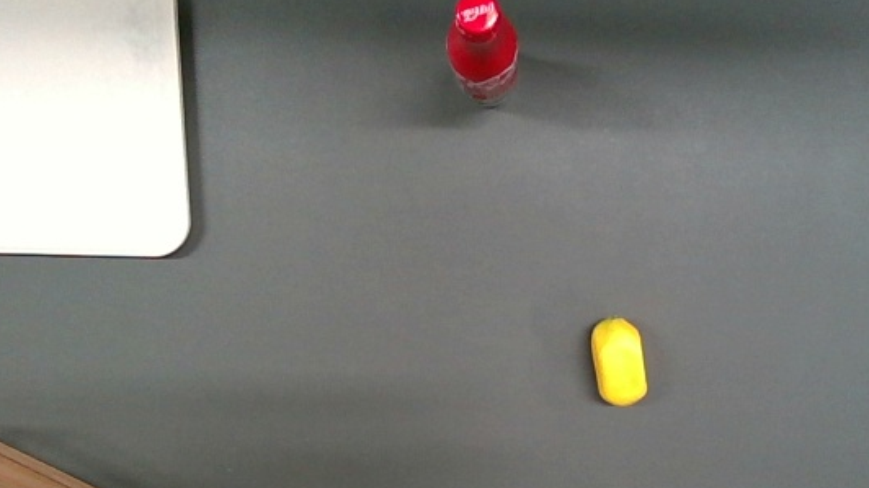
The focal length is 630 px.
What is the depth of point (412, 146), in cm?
56.6
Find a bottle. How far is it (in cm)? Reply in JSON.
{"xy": [482, 36], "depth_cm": 38.4}
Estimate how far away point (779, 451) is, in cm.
61.5
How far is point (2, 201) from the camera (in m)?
0.576
